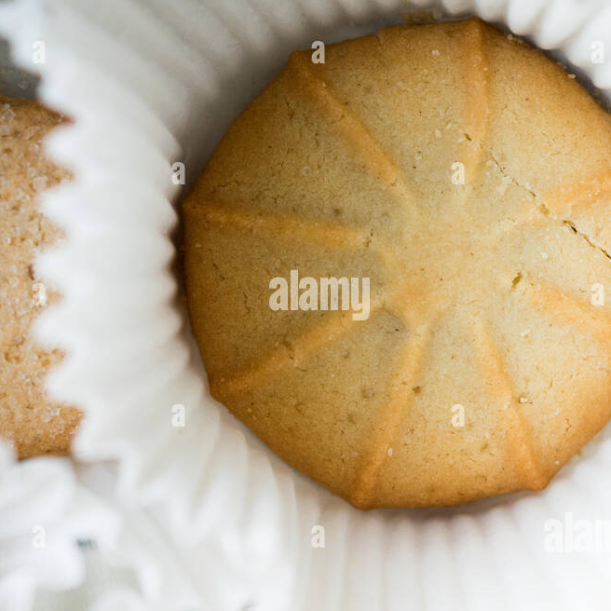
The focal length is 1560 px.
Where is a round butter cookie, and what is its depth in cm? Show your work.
Position in the image: (427, 265)
Endpoints: (274, 448), (575, 80)
Size in the image = √((575 - 274)² + (448 - 80)²) = 475 px
Real size ≈ 4.8 cm
Depth = focal length × real size / size in the image = 1560 × 4.8 / 475 = 15.8 cm
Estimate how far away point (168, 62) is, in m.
0.158
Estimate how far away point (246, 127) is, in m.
0.162
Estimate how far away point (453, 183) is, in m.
0.155
